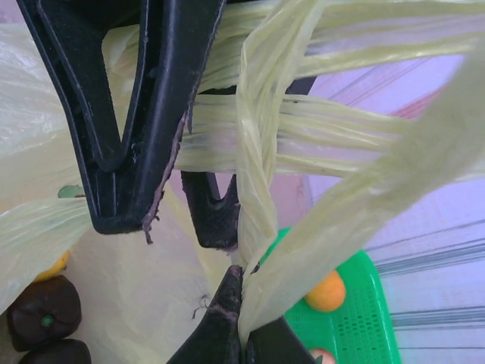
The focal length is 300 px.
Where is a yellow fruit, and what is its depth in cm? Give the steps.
Pixel: (326, 297)
Edges: (314, 309), (342, 283)
Apparent size = sqrt((342 - 314)^2 + (309 - 283)^2) = 38 px
Actual size: about 6.2 cm
Depth = focal length * actual size / apparent size = 300 * 6.2 / 38 = 48.9 cm
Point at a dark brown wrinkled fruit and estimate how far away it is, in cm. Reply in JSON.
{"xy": [44, 315], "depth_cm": 26.0}
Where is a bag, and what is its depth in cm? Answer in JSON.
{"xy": [142, 291], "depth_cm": 32.8}
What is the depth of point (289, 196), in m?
0.609
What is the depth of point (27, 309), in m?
0.255
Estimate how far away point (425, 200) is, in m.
0.505
